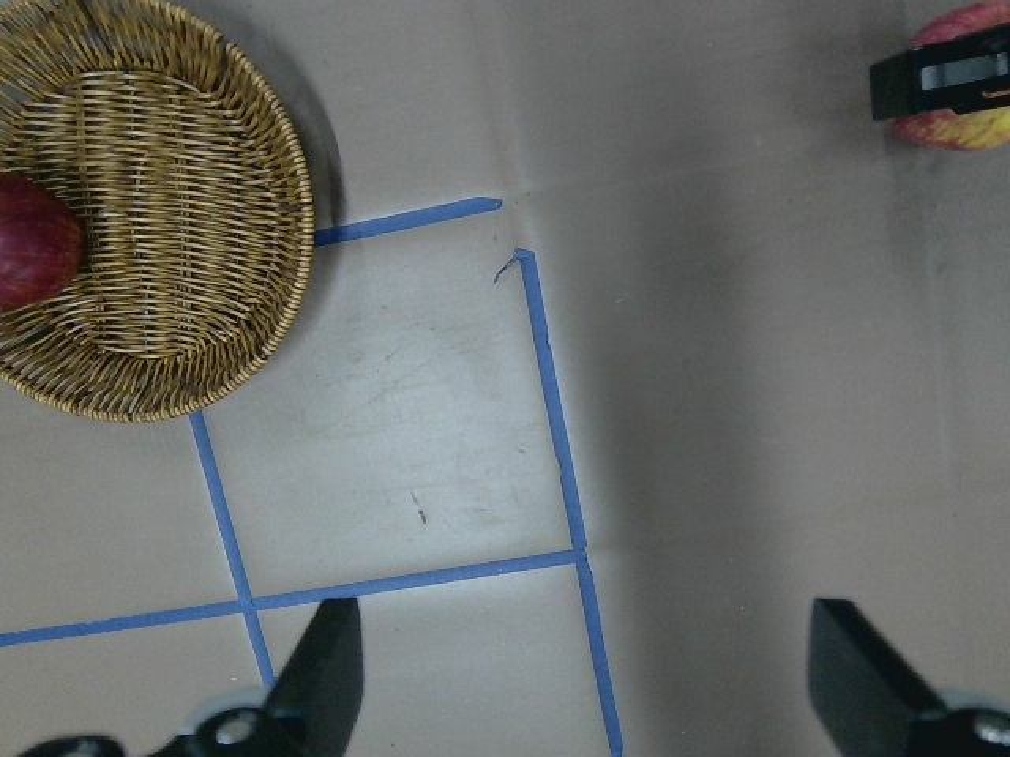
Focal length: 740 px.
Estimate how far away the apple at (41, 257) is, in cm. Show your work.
True size ≈ 6.3 cm
Edge pixels: (41, 188), (41, 298)
Size in pixels = 298 - 188 = 110 px
Distance from the camera = focal length × true size / size in pixels = 740 × 6.3 / 110 = 42.4 cm
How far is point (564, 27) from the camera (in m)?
0.426
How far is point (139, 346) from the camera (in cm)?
47.2
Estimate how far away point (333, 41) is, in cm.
43.6
